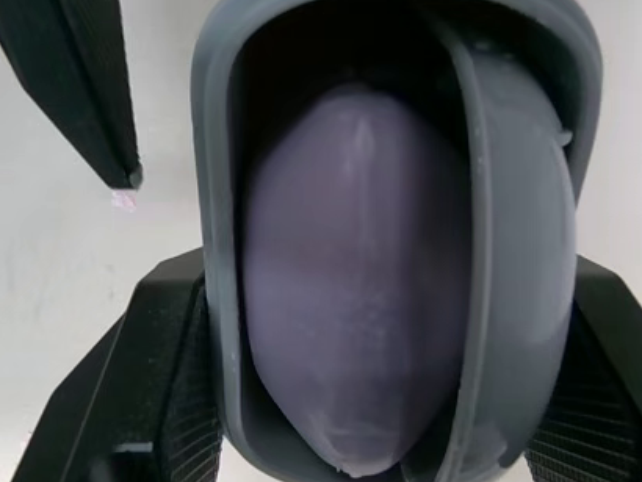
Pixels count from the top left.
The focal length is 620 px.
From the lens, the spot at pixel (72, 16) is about 6.5 cm away.
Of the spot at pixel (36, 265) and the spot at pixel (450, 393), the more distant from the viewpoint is the spot at pixel (36, 265).
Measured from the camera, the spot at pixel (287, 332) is 6.2 cm away.
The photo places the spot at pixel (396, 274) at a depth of 5.7 cm.
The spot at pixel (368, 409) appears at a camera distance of 6.1 cm.
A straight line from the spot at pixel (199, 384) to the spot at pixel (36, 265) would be 8.5 cm long.
